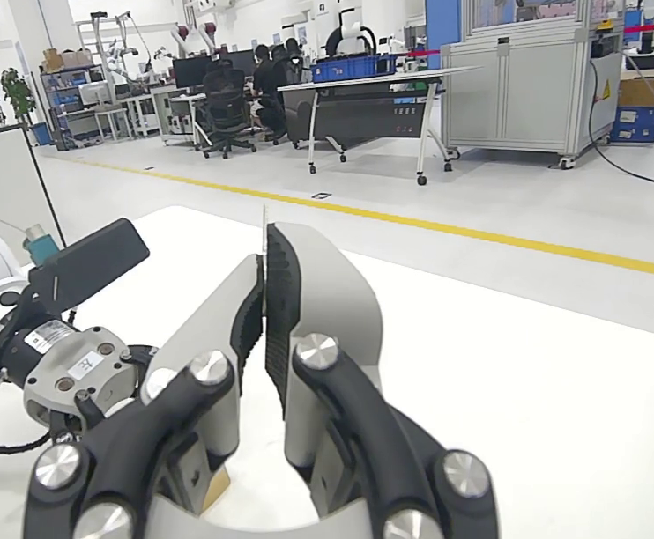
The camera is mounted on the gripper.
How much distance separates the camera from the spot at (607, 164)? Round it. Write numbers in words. three hundred nine centimetres
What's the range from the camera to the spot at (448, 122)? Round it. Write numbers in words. three hundred fifty-one centimetres
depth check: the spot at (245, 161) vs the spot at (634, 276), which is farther the spot at (245, 161)
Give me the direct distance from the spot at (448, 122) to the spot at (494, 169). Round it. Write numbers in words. fifty-five centimetres
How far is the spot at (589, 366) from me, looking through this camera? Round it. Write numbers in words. thirty-eight centimetres
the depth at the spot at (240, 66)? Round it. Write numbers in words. five hundred forty-six centimetres
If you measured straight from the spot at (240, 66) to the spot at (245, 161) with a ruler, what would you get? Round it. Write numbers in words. one hundred sixty-nine centimetres
